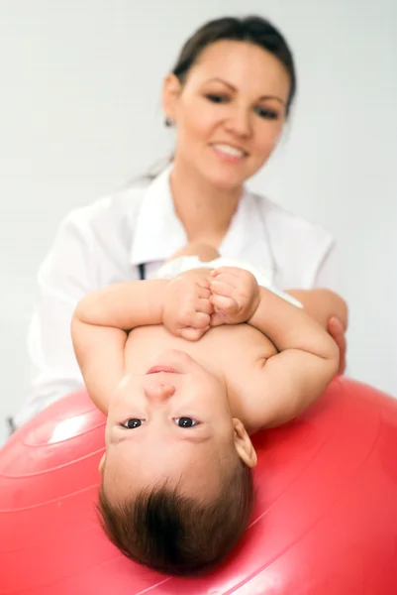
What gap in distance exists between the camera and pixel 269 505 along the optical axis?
734 millimetres

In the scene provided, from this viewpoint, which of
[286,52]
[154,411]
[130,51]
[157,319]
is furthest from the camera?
[130,51]

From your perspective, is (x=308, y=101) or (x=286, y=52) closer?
(x=286, y=52)

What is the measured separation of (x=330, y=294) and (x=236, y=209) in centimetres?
41

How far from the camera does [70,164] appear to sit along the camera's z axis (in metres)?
2.06

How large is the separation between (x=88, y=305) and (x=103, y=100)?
1274 mm

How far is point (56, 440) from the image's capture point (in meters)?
0.88

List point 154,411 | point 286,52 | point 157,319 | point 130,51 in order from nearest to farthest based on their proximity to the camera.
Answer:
1. point 154,411
2. point 157,319
3. point 286,52
4. point 130,51

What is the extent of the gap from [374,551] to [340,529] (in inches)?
1.7

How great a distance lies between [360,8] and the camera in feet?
7.03

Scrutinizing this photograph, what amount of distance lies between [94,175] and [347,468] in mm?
1512

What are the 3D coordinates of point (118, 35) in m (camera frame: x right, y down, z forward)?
(-0.24, -0.79, 2.05)

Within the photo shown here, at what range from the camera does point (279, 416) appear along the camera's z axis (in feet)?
2.67

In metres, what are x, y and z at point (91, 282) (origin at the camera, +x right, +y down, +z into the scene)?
(-0.22, -0.03, 1.40)

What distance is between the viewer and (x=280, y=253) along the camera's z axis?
1492mm

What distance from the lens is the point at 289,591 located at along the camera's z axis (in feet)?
2.22

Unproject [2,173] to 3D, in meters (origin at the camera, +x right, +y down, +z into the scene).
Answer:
(-0.58, -0.37, 2.03)

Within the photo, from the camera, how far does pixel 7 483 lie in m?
0.86

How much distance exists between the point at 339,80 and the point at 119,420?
1.72 meters

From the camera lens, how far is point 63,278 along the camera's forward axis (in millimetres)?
1378

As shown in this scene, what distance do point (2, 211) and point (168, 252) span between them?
851 mm

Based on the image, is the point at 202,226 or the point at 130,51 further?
the point at 130,51

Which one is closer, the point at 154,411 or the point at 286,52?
the point at 154,411
